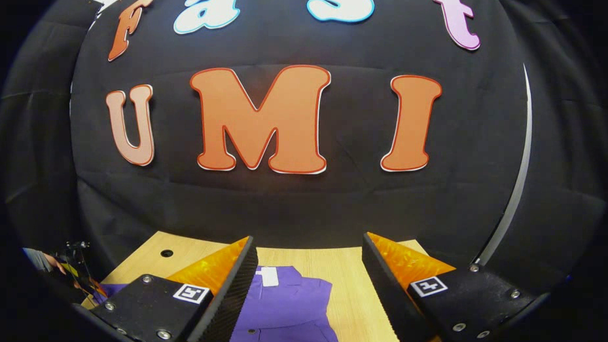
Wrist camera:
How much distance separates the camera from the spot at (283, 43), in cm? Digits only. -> 41.1
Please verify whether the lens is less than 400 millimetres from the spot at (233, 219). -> nope
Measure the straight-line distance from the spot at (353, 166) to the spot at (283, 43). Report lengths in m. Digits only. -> 0.400
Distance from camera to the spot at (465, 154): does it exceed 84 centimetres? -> nope
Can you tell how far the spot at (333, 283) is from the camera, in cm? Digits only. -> 56.5
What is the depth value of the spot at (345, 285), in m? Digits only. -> 0.546
